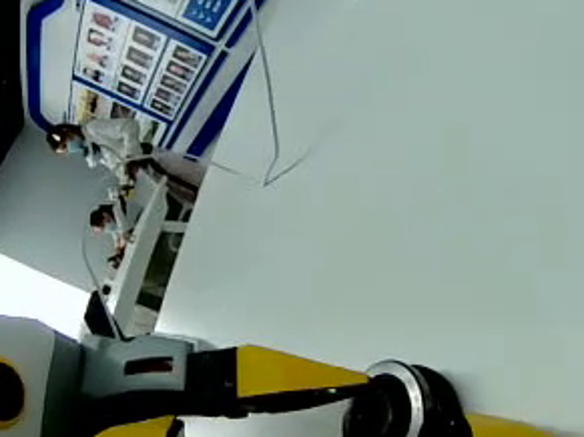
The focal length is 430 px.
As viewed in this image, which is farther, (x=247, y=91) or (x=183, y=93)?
(x=183, y=93)

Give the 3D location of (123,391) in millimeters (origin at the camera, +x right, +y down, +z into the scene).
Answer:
(-68, 69, 151)

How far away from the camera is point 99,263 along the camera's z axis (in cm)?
411.2

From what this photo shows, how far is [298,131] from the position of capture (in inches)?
15.74

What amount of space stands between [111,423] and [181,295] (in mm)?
426

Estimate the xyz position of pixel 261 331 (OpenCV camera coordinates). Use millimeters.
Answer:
(-21, 78, 285)

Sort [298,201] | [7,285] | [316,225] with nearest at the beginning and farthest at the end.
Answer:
1. [316,225]
2. [298,201]
3. [7,285]

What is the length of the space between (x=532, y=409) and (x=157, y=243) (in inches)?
86.79

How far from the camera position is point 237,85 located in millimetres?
3068

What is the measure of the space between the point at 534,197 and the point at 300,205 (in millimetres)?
204

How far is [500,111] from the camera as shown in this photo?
6.38 inches

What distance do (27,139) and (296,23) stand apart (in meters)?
4.57

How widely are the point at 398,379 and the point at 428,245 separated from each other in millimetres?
64

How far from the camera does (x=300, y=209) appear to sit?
1.035 feet

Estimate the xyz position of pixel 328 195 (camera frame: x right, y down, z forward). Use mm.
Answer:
(24, -15, 282)

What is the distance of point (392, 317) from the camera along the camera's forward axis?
6.82 inches

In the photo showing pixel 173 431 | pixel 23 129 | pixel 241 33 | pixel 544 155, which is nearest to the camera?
pixel 173 431

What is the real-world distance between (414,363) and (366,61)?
25.2 cm

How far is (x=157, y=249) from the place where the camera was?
219.6cm

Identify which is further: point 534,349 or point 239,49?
point 239,49

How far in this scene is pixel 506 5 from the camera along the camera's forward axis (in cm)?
18.3

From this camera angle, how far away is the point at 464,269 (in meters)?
0.15
